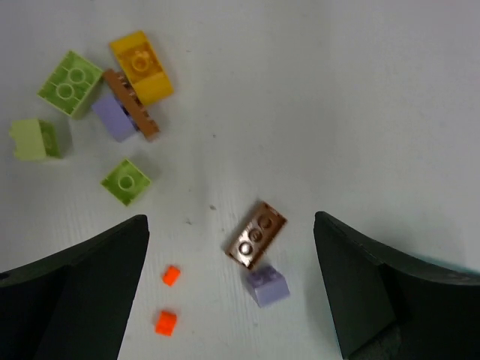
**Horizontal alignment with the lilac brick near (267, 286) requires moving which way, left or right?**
right

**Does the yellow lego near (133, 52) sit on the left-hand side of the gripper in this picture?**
yep

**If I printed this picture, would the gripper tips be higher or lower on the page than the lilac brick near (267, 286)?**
higher

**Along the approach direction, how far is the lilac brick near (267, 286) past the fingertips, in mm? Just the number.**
21

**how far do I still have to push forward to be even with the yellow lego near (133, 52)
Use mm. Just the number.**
172

